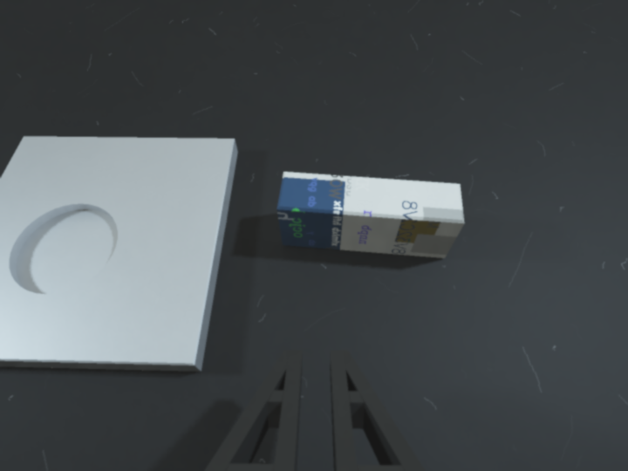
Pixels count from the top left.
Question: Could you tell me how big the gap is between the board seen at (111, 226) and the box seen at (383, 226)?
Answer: Approx. 0.9 in

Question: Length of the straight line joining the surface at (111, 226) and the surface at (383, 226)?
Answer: Approx. 4.0 in

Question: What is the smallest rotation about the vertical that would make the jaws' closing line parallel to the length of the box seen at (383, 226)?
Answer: Approx. 5°

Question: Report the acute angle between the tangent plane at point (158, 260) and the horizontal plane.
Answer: Approx. 0°

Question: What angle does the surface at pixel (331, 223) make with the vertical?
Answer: Approx. 0°

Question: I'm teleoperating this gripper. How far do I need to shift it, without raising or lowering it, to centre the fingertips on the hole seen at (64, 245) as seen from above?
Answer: Approx. 3.9 in

